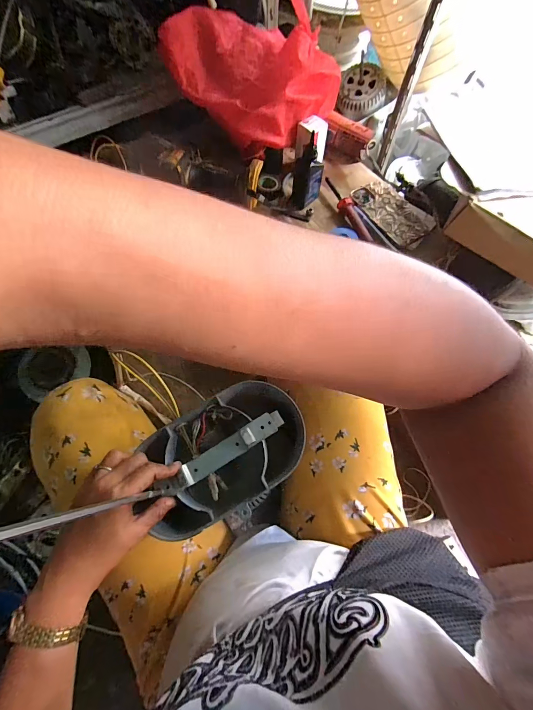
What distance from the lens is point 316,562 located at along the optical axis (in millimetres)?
347

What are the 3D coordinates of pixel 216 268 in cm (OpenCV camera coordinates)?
(-1.1, -2.0, 7.4)

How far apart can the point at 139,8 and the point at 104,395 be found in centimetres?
76.6

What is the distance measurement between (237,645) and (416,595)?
170 mm

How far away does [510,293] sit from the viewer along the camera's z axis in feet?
2.178

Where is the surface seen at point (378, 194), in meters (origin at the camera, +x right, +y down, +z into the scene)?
(0.227, -0.325, 0.661)

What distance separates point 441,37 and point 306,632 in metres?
0.927

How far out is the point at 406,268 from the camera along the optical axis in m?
0.143

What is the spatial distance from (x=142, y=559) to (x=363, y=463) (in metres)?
0.294

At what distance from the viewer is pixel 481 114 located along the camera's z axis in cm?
76.2

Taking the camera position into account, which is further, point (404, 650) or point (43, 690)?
point (43, 690)

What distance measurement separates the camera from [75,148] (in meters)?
0.674

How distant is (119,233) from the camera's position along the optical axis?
5.9cm

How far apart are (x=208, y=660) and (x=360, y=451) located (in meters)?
0.253

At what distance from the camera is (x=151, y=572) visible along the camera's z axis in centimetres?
39.0

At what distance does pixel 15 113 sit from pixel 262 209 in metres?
0.486

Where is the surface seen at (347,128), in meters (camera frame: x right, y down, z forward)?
(0.171, -0.480, 0.690)

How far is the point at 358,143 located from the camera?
2.284 feet

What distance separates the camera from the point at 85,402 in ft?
1.368

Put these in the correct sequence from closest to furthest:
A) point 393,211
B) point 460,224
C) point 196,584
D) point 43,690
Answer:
point 43,690 → point 196,584 → point 460,224 → point 393,211

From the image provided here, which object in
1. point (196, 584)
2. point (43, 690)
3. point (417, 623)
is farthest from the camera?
point (196, 584)

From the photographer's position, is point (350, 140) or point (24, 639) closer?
point (24, 639)

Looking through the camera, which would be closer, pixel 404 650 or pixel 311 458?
pixel 404 650
